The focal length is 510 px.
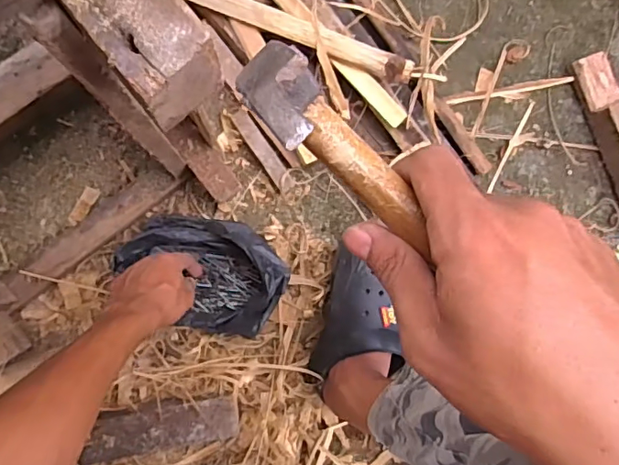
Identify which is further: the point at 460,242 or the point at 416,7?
the point at 416,7

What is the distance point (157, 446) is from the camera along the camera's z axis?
67.1 centimetres

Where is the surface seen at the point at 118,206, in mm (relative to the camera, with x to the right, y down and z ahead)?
(-240, -32, 652)

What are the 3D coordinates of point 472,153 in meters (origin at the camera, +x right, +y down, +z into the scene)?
(0.224, -0.108, 0.704)

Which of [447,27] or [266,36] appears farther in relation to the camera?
[447,27]

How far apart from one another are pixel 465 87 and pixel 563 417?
66.3 cm

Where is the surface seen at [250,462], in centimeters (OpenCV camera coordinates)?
(-7.9, 31.2, 68.5)

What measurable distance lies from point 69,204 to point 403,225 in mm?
582

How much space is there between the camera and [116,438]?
66.3 centimetres

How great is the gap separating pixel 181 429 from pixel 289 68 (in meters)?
0.611

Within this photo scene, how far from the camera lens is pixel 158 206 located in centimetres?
68.1

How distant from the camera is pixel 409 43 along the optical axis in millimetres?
735

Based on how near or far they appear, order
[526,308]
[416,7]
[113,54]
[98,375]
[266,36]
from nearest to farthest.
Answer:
1. [526,308]
2. [113,54]
3. [98,375]
4. [266,36]
5. [416,7]

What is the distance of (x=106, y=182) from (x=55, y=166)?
6.7cm

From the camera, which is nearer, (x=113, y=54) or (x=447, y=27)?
(x=113, y=54)

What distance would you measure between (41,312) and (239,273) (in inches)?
10.06

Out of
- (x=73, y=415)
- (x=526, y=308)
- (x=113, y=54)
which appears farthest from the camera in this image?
(x=73, y=415)

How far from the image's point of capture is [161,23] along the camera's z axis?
0.710 feet

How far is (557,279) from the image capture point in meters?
0.165

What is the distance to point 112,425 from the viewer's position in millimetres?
665

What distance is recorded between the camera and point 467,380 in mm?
172

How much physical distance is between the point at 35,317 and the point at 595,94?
82.4 cm

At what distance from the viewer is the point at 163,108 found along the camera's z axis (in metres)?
0.241
